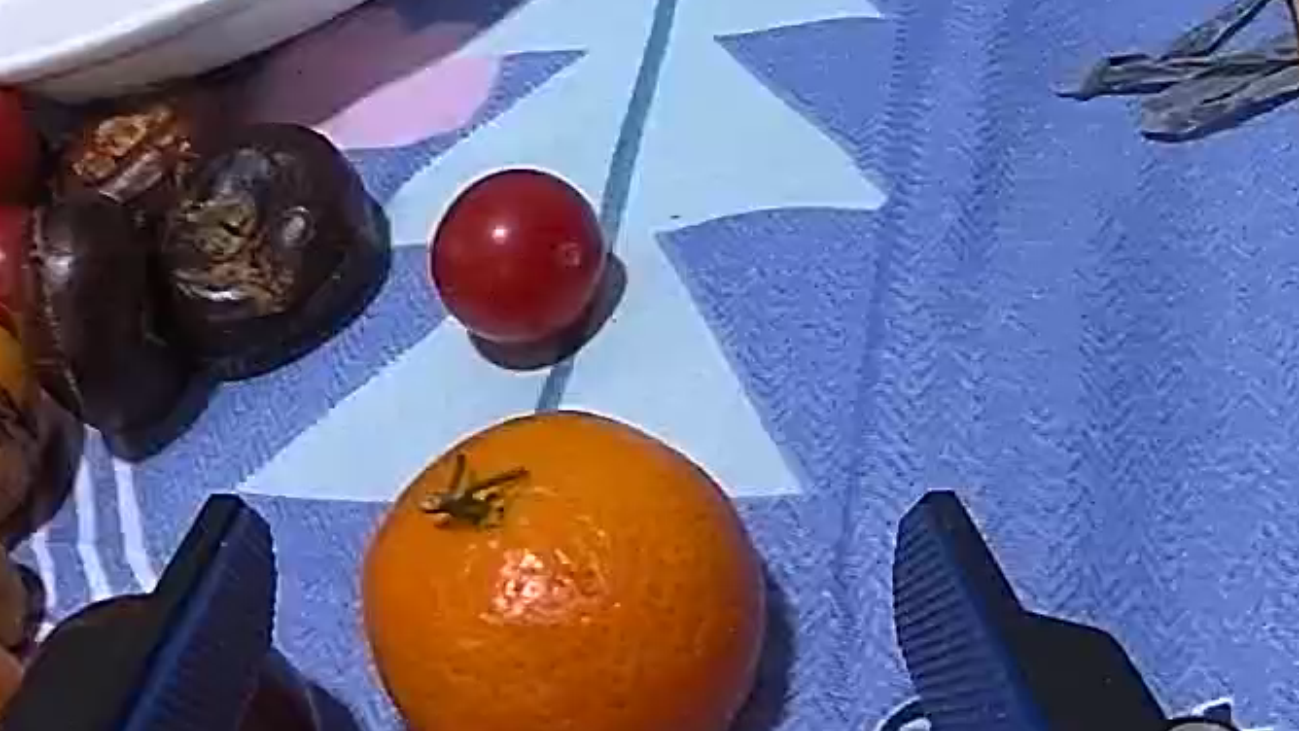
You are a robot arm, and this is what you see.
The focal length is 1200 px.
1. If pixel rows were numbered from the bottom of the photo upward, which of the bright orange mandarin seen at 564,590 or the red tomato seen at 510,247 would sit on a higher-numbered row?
The red tomato
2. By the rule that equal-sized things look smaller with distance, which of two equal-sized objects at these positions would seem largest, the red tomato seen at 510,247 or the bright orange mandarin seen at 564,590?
The bright orange mandarin
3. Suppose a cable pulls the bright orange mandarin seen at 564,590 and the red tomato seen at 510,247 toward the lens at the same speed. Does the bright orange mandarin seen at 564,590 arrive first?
Yes
